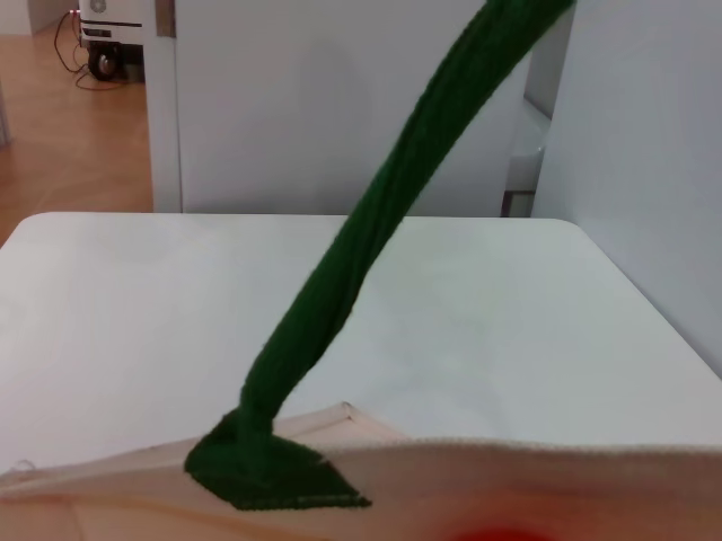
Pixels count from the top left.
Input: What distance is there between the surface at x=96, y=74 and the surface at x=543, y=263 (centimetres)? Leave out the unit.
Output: 310.8
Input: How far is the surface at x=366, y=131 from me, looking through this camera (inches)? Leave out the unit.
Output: 29.0
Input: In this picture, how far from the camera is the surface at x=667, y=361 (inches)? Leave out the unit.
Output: 21.1
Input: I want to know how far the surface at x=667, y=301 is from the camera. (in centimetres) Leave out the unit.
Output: 59.5
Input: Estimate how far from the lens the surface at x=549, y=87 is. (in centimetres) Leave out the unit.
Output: 86.5
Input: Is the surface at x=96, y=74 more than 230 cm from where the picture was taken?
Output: Yes
